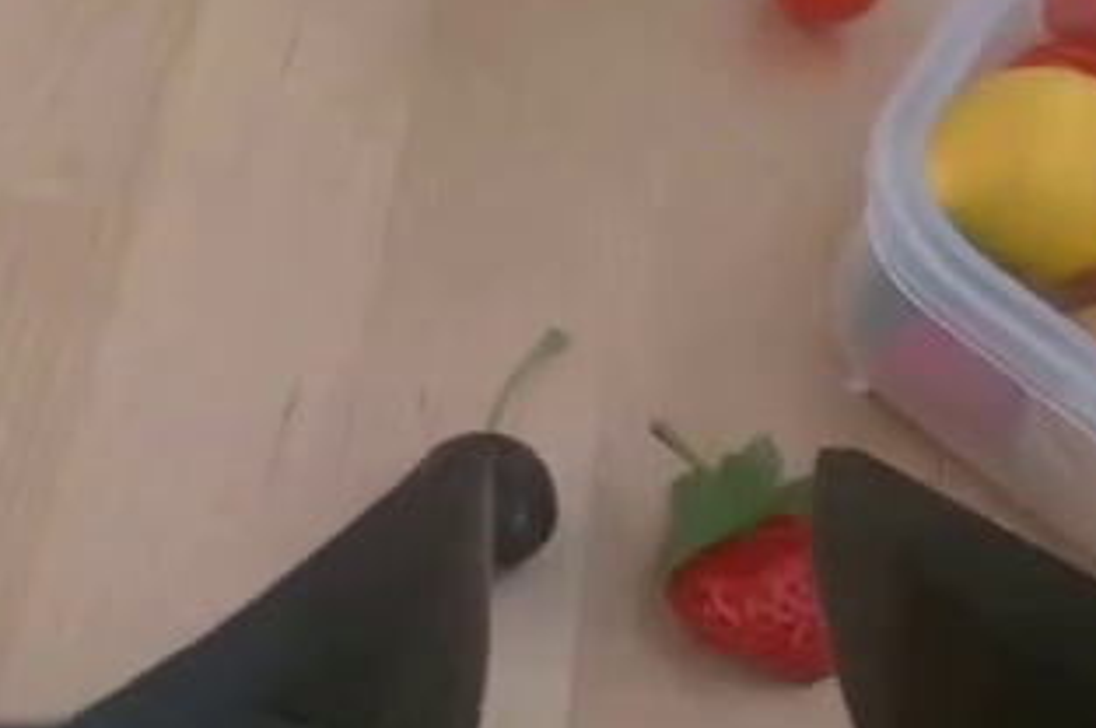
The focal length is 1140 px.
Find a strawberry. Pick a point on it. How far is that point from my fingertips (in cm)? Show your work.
Where the fingertips would meet: at (637, 518), depth ≈ 10.9 cm
Strawberry: at (737, 554), depth ≈ 19.5 cm
Forward = object depth − fingertip depth = 19.5 − 10.9 = 8.6 cm
Right of the fingertips ≈ 2.5 cm
Down from the fingertips ≈ 2.1 cm
Straight-line distance = √(forward² + right² + down²) = √(8.6² + 2.5² + 2.1²) = 9.2 cm
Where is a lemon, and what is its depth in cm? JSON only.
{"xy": [1041, 141], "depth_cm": 21.9}
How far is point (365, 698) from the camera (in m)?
0.065
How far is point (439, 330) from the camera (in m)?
0.222
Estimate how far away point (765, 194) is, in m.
0.250
